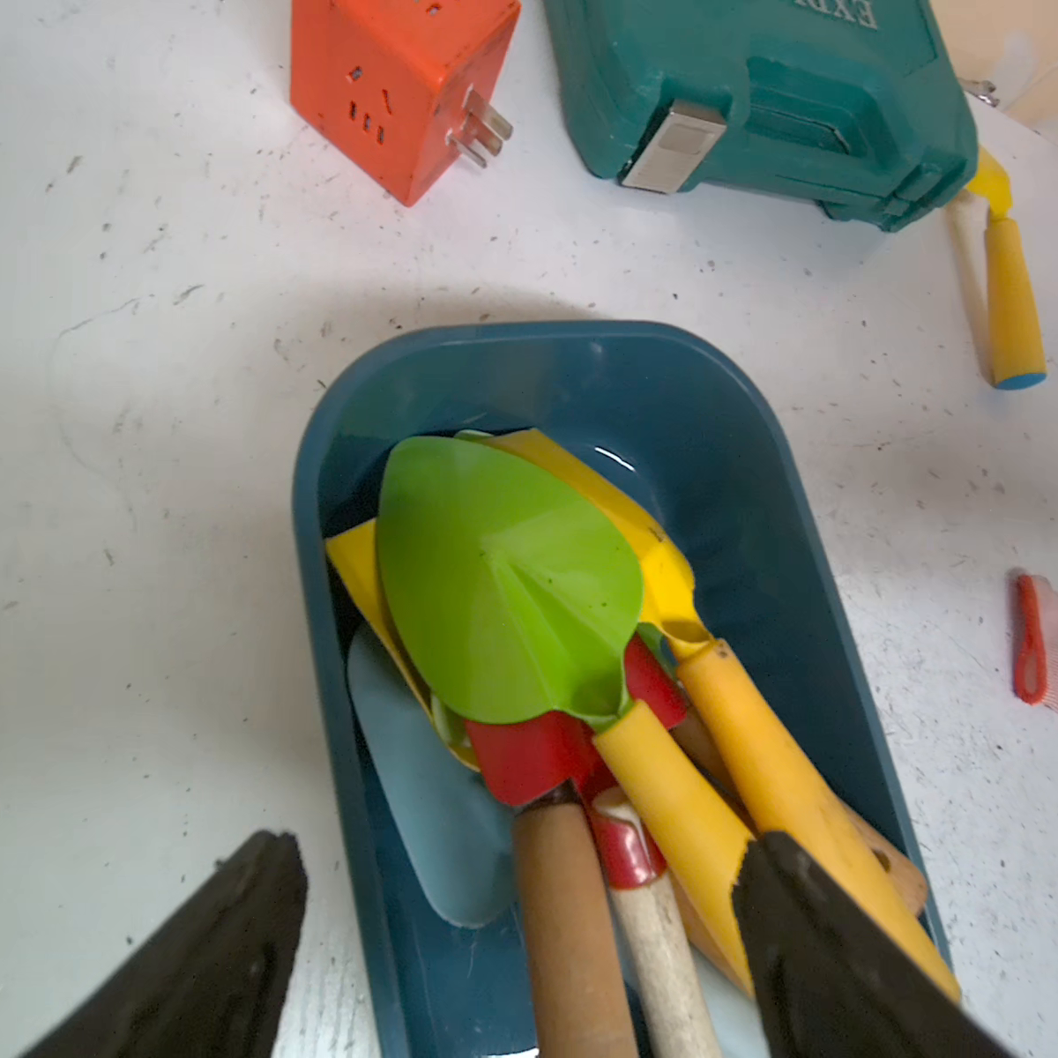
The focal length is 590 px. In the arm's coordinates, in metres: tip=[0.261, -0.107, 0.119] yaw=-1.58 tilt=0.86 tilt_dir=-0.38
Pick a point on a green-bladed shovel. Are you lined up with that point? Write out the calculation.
Green-bladed shovel: pixel (509, 588)
Where the gripper would land if lowered straight down: (408, 805)
Offset right in the image ≈ 0.018 m
Offset up in the image ≈ 0.054 m
Image right, in the arm's axes = (cos(yaw), sin(yaw)) = (cos(-1.58), sin(-1.58)) = (-0.009, -1.000)
Image up, in the arm's axes = (-sin(yaw), cos(yaw)) = (1.000, -0.009)
Move = offset right * image right + offset up * image up = 0.018 * (-0.009, -1.000) + 0.054 * (1.000, -0.009) = (0.054, -0.018) m
Goal = tip + move = (0.261, -0.107) + (0.054, -0.018) = (0.315, -0.125) m
Length of the move = sqrt(0.054^2 + (-0.018)^2) = 0.057 m
Lined up (within 0.02 m)? 0.057 >= 0.02, so no
